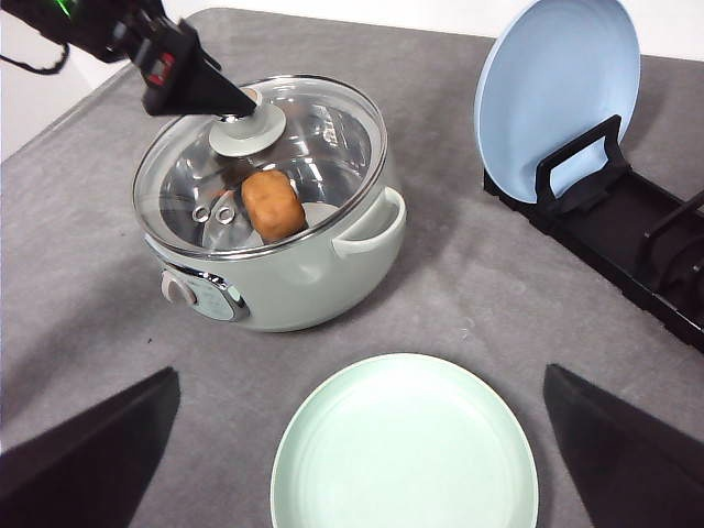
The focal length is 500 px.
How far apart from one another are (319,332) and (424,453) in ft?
0.510

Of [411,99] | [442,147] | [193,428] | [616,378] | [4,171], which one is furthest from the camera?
[4,171]

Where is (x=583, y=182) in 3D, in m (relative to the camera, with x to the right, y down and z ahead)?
(0.231, -0.084, 0.521)

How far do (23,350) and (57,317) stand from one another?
0.155 ft

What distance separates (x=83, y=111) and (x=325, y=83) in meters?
0.552

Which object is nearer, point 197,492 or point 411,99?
point 197,492

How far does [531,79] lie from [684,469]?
468 mm

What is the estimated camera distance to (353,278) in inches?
17.36

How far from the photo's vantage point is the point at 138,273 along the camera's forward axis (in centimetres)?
58.9

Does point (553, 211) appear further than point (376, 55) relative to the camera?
No

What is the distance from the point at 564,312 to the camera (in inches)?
18.10

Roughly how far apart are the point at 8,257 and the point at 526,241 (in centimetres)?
64.4

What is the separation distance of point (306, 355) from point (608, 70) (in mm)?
417

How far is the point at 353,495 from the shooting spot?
0.391 metres

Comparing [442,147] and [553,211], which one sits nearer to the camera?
[553,211]

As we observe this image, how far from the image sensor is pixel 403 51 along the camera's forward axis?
777 millimetres

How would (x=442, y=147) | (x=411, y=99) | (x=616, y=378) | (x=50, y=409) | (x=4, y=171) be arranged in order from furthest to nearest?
1. (x=4, y=171)
2. (x=411, y=99)
3. (x=442, y=147)
4. (x=50, y=409)
5. (x=616, y=378)

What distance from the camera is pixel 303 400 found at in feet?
1.486

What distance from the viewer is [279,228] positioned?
477 mm

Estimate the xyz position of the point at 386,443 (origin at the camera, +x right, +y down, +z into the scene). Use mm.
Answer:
(21, 149, 410)

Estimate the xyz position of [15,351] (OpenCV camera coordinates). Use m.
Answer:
(-0.381, 0.098, 0.551)

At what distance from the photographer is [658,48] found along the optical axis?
0.656 metres

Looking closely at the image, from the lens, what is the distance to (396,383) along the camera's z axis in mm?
434
